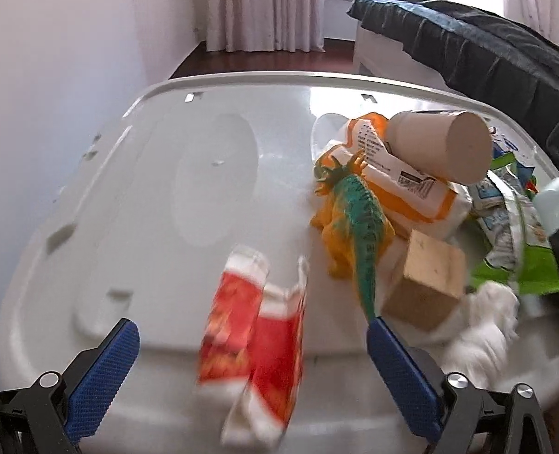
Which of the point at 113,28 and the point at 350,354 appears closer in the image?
the point at 350,354

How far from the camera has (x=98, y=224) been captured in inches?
7.05

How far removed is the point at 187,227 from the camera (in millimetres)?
181

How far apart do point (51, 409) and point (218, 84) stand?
1.323ft

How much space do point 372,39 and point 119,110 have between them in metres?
1.27

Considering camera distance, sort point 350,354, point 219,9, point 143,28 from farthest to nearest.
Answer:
point 219,9
point 143,28
point 350,354

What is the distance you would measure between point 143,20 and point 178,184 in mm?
1071

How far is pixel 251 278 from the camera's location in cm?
11.9

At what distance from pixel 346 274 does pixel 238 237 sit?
7.0cm

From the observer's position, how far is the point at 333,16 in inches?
66.33

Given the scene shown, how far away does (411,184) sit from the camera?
15.9cm

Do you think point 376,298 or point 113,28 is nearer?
point 376,298

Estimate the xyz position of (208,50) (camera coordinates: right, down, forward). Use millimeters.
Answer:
(-482, -1305, 1738)

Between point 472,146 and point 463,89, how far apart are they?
57.9 cm

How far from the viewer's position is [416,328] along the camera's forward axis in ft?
0.44

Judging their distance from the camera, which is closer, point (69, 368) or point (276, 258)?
point (69, 368)

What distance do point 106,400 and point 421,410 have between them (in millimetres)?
96

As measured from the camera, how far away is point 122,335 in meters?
0.09

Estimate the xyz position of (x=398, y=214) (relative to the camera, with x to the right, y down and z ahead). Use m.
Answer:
(0.072, -0.009, 0.161)

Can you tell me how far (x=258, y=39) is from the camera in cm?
170.0

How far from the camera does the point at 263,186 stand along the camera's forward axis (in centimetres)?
21.1

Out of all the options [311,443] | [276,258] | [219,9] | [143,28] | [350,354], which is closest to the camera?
[311,443]

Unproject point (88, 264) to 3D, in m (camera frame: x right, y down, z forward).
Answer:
(-0.125, 0.023, 0.155)
